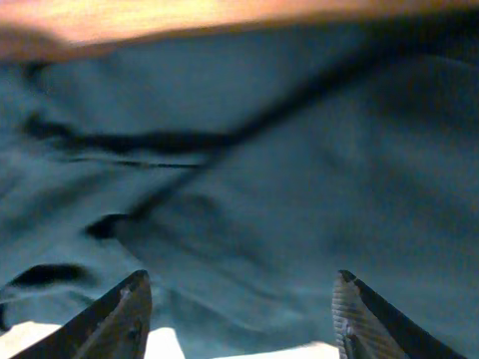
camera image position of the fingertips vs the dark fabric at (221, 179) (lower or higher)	Lower.
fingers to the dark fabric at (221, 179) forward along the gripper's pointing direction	94 mm.
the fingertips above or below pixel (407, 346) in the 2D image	Above.
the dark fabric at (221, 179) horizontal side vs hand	Left.
